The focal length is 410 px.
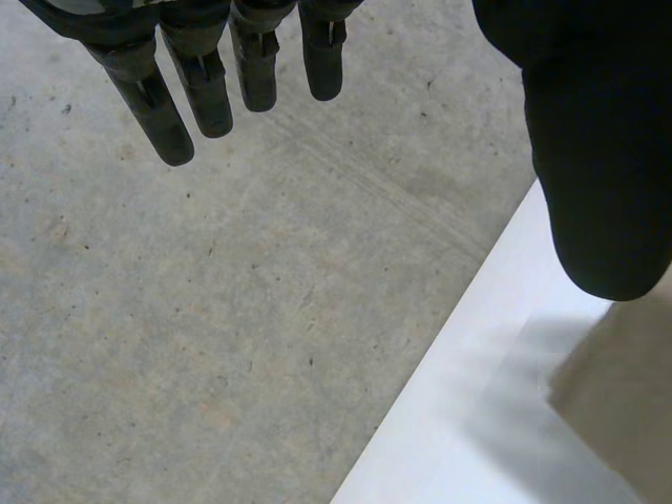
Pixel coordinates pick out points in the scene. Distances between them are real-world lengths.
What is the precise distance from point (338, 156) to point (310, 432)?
30.8 cm

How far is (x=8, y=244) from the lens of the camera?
44.7 centimetres

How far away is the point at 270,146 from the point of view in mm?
473

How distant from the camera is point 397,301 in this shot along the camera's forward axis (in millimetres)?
462

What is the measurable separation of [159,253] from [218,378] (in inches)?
5.99

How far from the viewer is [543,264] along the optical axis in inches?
13.79

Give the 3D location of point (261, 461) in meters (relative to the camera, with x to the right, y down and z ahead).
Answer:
(-0.080, 0.220, 0.438)

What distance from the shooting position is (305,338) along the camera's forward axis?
0.45 metres

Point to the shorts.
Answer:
[621, 399]

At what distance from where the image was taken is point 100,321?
1.456 ft

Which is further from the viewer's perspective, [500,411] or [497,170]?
[497,170]

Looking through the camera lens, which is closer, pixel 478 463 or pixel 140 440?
pixel 478 463

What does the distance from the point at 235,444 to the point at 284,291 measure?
171mm

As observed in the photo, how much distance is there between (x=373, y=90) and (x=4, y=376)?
1.683 ft

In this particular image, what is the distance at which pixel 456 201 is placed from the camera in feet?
1.57

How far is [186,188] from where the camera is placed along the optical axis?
46.3cm

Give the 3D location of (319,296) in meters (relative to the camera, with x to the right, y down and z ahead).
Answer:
(-0.019, 0.046, 0.458)
